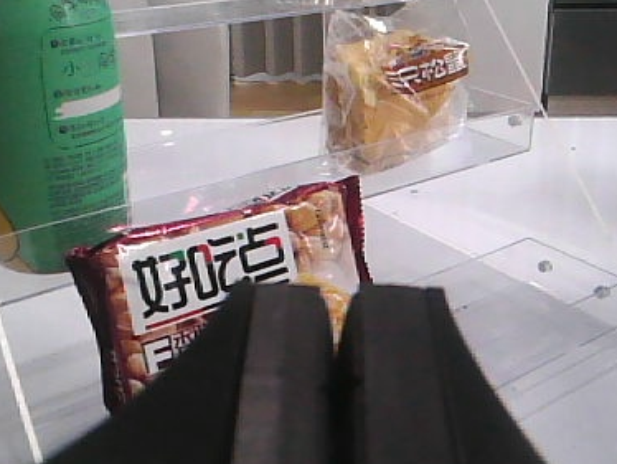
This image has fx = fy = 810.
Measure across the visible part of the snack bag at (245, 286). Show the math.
Actual size: about 13.1 cm
Opposite edges: (95, 326), (361, 256)
Apparent size = sqrt((361 - 95)^2 + (326 - 256)^2) = 275 px
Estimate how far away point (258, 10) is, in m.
0.476
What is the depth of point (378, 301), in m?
0.110
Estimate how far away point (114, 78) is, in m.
0.366
